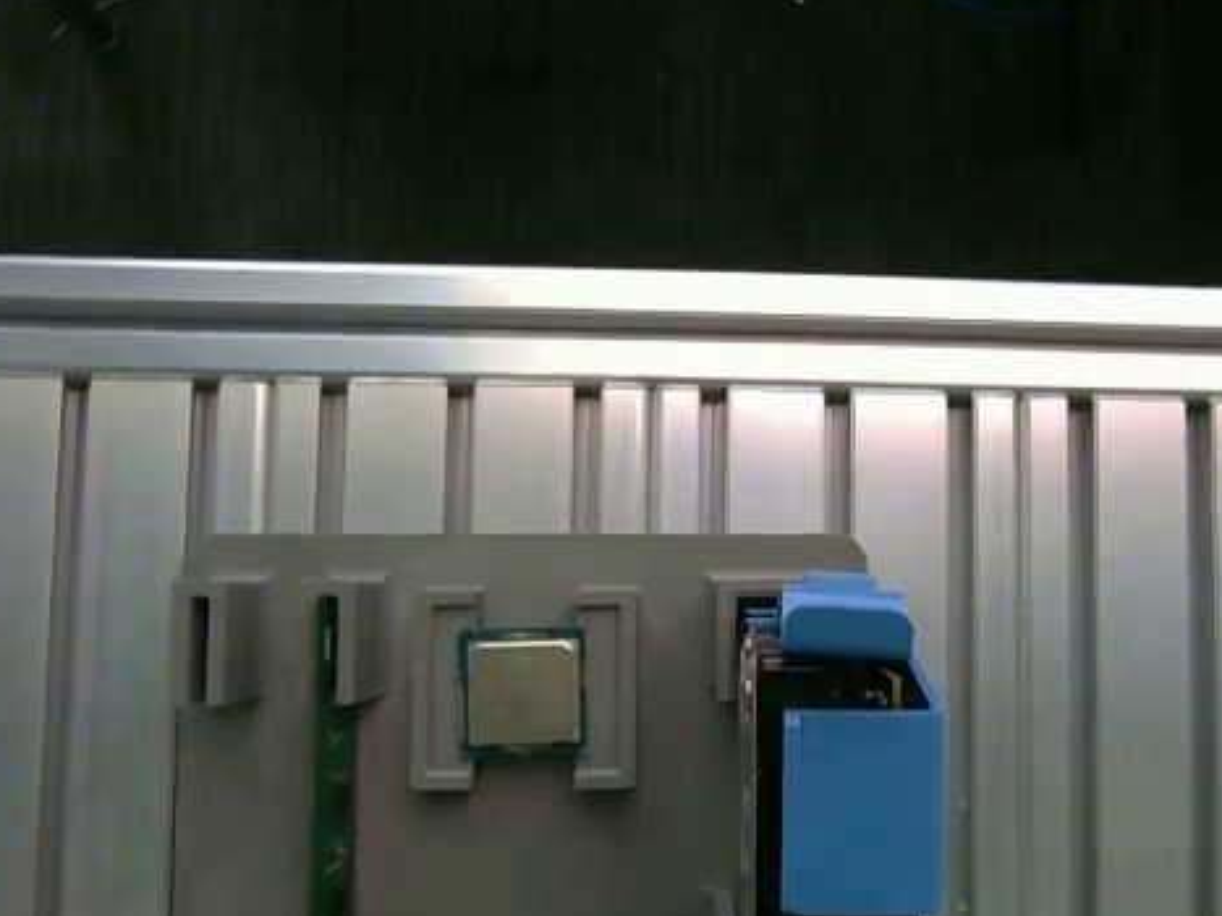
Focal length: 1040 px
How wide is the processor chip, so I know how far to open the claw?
around 3.4 cm

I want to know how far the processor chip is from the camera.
around 30.1 cm

